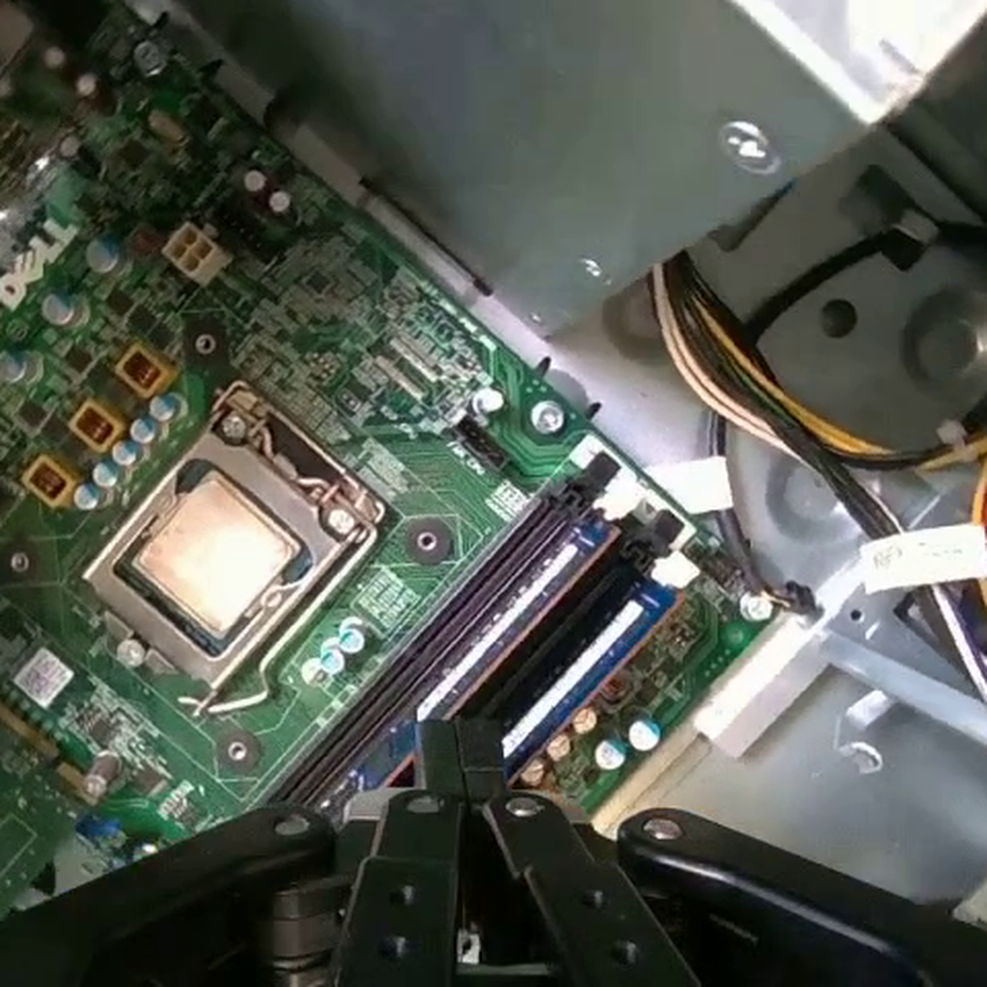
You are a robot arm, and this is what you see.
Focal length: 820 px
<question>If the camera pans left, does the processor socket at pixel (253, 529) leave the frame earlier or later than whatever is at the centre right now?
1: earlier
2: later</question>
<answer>2</answer>
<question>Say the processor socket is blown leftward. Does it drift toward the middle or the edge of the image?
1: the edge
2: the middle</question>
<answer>1</answer>
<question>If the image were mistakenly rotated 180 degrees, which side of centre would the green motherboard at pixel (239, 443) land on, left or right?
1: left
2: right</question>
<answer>2</answer>
